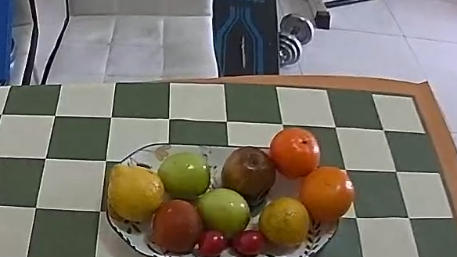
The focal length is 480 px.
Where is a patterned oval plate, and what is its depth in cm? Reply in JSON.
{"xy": [138, 236], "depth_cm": 53.4}
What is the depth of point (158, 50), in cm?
120.3
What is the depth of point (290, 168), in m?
0.547
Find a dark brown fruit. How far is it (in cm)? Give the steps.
Location: (246, 171)
Endpoints: (226, 159), (272, 185)
Size in the image = √((272 - 226)² + (185 - 159)²) = 53 px
Real size ≈ 6.0 cm
Distance = focal length · real size / size in the image = 480 · 6.0 / 53 = 54.3 cm
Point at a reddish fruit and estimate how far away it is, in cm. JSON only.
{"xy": [211, 246], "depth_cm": 50.3}
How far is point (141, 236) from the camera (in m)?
0.536
